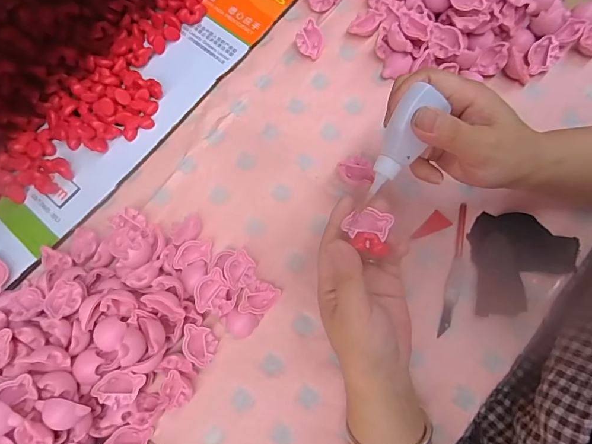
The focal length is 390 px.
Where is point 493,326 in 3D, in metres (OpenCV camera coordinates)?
(0.170, 0.090, 0.333)

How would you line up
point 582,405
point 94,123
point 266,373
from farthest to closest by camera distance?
point 94,123 → point 266,373 → point 582,405

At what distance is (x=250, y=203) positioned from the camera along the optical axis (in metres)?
0.370

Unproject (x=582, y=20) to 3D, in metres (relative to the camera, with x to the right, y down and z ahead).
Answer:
(0.280, -0.197, 0.382)

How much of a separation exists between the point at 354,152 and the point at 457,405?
0.791 feet

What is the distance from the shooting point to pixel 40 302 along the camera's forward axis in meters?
0.313

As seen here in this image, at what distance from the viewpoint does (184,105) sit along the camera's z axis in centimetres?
38.5

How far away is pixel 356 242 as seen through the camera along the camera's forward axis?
262 mm

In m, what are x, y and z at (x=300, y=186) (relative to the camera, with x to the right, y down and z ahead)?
(0.004, -0.034, 0.372)

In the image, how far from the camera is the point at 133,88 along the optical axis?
379 millimetres

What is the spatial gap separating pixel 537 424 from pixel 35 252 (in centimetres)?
42.7

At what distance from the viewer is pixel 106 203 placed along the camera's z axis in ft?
1.217

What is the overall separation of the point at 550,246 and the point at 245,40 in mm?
352

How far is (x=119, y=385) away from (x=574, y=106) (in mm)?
486

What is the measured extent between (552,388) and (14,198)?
1.553 feet

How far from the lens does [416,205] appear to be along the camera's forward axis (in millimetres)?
354

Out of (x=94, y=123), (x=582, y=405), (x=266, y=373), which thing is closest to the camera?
(x=582, y=405)

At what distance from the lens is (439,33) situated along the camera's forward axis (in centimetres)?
37.3

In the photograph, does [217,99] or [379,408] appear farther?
[217,99]

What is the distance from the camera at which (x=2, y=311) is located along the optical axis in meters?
0.315

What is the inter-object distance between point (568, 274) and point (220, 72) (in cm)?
37.3

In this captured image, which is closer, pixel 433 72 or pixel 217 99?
pixel 433 72
